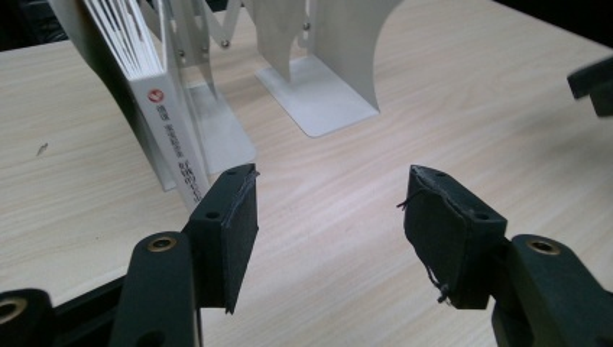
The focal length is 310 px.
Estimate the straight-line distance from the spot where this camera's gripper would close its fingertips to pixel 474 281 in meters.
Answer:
0.053

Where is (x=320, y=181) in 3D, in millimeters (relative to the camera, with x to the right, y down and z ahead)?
(11, 6, 265)

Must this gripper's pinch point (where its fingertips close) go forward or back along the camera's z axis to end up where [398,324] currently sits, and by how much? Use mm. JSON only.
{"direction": "forward", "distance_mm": 78}

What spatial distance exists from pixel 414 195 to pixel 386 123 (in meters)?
0.231

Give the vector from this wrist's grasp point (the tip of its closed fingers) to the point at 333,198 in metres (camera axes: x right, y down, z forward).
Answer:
(0.012, 0.013, 0.140)

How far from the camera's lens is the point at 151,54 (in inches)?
5.76

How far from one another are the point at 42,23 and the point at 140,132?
201.1 cm

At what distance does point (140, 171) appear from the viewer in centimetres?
26.6

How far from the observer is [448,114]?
0.331m

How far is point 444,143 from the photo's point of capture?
0.301 meters

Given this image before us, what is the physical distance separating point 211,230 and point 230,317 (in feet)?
0.472

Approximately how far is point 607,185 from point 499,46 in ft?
0.828

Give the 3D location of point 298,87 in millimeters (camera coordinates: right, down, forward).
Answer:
(-9, -97, 354)

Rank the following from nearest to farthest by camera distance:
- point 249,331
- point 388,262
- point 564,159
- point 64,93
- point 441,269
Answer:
1. point 441,269
2. point 249,331
3. point 388,262
4. point 564,159
5. point 64,93

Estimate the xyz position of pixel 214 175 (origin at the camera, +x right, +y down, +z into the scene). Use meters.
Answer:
(-0.078, 0.002, 0.265)

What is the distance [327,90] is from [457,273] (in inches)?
11.81

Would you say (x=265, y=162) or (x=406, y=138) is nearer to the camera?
(x=265, y=162)

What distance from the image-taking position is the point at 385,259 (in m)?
0.220

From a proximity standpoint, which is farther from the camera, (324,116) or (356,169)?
(324,116)

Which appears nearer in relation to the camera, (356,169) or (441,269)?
(441,269)

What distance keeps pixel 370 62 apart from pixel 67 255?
300 mm

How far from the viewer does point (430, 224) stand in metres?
0.089

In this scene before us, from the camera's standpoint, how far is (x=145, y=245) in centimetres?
6.8

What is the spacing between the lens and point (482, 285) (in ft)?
0.245

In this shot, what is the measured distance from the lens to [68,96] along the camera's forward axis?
1.090 feet

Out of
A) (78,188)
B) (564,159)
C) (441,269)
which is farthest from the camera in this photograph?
(564,159)

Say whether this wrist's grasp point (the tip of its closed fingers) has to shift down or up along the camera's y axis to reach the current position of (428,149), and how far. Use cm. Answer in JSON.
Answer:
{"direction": "up", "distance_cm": 3.0}
